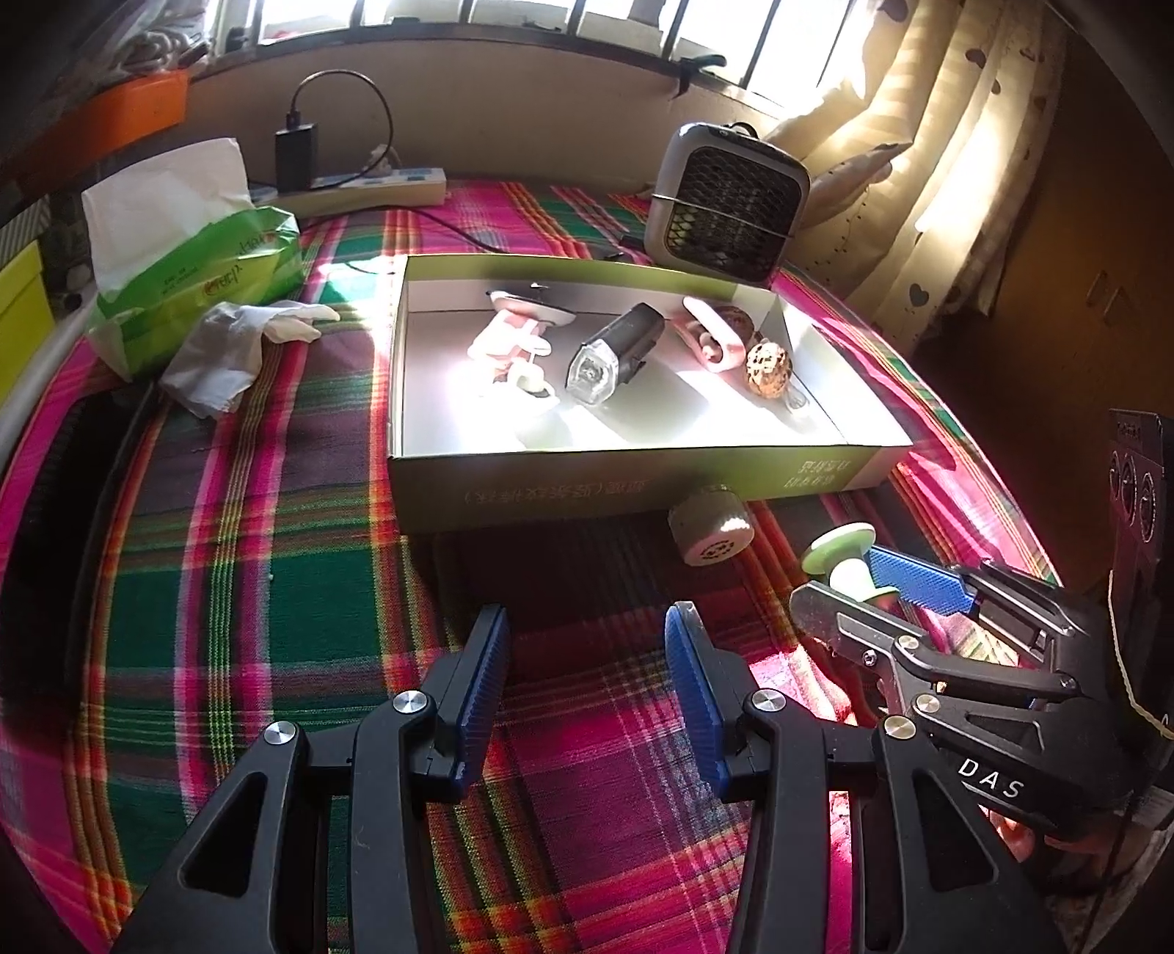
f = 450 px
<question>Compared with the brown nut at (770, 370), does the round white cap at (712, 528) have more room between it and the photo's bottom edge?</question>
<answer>no</answer>
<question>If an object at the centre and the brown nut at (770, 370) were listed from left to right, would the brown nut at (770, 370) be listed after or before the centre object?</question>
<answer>after</answer>
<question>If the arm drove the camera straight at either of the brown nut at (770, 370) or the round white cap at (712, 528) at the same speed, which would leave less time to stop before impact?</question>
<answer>the round white cap</answer>
